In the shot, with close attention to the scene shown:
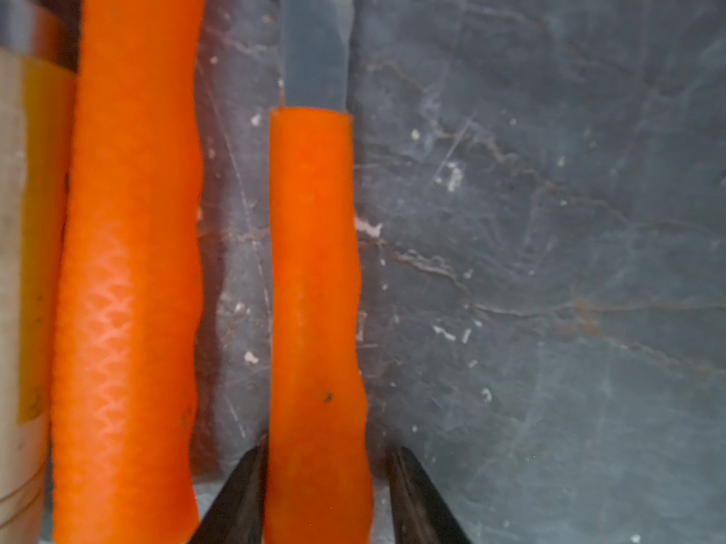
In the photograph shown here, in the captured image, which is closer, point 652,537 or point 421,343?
point 421,343

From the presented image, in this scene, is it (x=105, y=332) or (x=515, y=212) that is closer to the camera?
(x=105, y=332)

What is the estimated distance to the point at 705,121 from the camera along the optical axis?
8.1 centimetres

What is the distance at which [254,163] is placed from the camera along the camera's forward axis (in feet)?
0.237

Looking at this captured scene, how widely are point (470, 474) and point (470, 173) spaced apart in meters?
0.078

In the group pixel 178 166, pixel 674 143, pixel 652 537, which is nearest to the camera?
pixel 178 166

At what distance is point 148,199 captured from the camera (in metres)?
0.059

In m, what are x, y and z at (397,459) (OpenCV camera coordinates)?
(0.009, 0.046, 0.092)

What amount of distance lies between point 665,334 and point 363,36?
0.100 metres

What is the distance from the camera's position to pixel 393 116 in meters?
0.073

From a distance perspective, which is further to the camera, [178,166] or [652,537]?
[652,537]

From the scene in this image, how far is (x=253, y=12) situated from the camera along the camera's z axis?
6.5 centimetres

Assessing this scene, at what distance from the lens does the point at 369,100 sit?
0.235 ft

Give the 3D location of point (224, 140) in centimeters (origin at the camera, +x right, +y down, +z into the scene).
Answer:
(-2.9, -2.6, 7.0)

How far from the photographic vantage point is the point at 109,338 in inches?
2.41

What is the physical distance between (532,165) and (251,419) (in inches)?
3.51

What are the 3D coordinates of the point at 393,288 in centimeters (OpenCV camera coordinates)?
(0.7, 0.4, 8.4)

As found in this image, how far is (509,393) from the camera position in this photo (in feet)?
0.315

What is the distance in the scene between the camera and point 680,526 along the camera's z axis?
0.381 feet

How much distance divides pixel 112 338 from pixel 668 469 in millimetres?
149

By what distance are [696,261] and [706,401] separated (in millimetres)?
39

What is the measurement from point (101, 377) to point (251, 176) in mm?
48

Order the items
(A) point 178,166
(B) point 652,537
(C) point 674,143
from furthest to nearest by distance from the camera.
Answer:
1. (B) point 652,537
2. (C) point 674,143
3. (A) point 178,166
